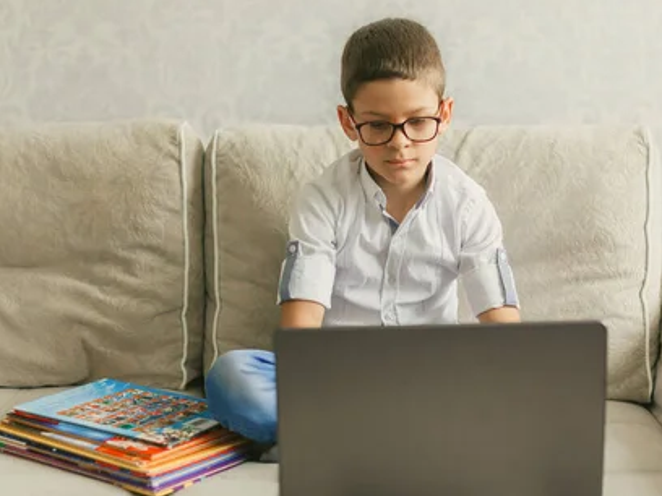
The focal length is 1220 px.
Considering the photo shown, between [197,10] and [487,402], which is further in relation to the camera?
[197,10]

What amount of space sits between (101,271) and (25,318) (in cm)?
16

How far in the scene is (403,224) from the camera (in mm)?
1928

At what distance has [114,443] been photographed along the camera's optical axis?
5.69 feet

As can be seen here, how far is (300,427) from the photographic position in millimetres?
1427

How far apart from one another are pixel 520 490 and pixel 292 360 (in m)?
0.32

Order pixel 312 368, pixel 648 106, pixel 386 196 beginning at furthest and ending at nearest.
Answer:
pixel 648 106 > pixel 386 196 > pixel 312 368

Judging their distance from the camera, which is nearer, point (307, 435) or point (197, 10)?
point (307, 435)

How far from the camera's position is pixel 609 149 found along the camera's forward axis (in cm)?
208

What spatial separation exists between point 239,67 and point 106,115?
29 centimetres

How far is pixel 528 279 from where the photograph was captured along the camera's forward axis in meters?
2.04

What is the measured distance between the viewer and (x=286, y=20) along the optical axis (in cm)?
236

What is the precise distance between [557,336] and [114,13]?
1.31 metres

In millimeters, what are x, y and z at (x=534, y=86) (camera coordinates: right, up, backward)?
(392, 311, -2366)

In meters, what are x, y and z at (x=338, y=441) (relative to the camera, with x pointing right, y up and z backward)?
(0.01, -0.23, -1.43)

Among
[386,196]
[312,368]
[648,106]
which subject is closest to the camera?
[312,368]

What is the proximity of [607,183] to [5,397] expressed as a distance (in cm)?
109

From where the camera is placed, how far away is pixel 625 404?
203cm

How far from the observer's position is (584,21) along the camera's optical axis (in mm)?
2341

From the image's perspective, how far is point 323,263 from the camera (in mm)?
1898

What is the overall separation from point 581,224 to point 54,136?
3.05 feet

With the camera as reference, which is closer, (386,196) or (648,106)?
(386,196)

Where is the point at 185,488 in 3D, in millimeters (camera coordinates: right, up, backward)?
(-202, -336, -1688)
